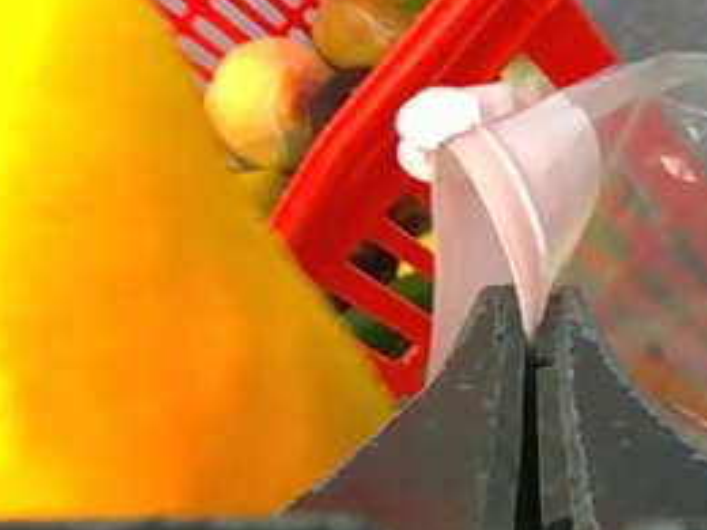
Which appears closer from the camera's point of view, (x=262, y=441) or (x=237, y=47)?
(x=262, y=441)

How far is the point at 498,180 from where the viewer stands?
5.39 inches

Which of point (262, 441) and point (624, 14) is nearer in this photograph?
point (262, 441)

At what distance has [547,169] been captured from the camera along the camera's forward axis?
0.470 ft

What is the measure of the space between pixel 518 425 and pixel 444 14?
0.631 feet

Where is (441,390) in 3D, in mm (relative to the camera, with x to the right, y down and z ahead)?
(8, 11, 109)

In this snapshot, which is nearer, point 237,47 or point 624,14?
point 624,14

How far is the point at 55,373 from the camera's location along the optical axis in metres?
0.125

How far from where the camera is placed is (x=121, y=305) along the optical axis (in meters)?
0.127

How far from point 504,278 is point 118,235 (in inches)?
1.70

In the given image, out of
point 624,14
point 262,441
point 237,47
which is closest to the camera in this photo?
point 262,441

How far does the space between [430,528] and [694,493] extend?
0.063 feet

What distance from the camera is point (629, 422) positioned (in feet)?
0.318

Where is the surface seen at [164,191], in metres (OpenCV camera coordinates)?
(-0.019, -0.008, 0.130)

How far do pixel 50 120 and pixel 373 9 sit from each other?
21.53 inches

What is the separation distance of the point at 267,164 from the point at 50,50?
0.543m

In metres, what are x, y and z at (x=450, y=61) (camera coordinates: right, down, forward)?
(0.024, -0.049, 0.280)

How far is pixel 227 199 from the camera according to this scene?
13.9 cm

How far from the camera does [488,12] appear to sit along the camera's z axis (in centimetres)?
27.8

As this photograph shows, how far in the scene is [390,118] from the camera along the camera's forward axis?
0.282 meters

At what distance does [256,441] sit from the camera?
5.45 inches

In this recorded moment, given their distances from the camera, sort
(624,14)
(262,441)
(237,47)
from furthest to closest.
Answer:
1. (237,47)
2. (624,14)
3. (262,441)

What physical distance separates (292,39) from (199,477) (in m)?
0.609
